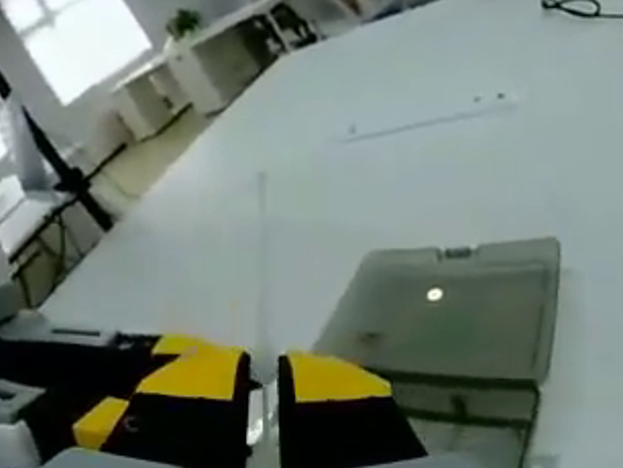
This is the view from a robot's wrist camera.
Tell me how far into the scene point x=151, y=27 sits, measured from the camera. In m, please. 5.126
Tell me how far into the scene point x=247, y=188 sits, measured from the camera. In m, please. 0.666
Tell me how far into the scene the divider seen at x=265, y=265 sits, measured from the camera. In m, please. 0.486
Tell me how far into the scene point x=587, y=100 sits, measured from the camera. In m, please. 0.404
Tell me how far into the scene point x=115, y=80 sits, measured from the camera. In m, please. 4.836
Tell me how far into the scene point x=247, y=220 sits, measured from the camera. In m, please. 0.586
